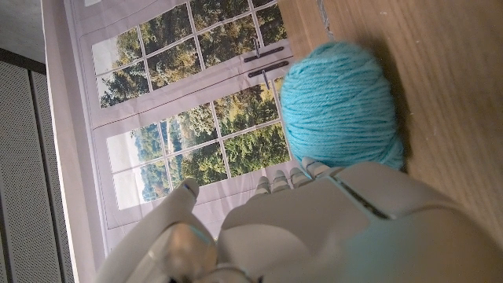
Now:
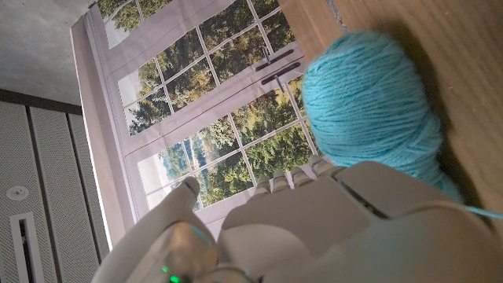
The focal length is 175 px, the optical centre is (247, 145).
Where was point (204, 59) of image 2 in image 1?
[192, 39]
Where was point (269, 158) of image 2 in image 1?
[246, 152]
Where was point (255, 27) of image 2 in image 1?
[249, 15]
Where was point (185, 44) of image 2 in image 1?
[172, 19]
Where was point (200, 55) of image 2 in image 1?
[187, 34]
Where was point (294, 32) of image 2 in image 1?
[286, 29]
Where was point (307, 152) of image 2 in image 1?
[284, 152]
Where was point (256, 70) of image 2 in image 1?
[244, 61]
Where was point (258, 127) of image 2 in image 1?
[239, 120]
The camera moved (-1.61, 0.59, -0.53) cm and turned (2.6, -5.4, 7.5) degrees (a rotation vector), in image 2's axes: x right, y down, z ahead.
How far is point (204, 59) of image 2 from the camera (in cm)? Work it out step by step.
Same point in image 1: (192, 39)
Lens distortion: small, but non-square pixels can throw off triangulation
Estimated depth ≈ 62.0 cm
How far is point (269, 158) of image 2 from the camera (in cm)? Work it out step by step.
Same point in image 1: (246, 152)
Lens distortion: small
Corrected for the turn = (246, 152) rotated by (-2.6, 5.4, -7.5) degrees = (264, 159)
Parallax in x = 264 − 269 = -5 px, too small to triangulate
Estimated depth ≈ 54.2 cm
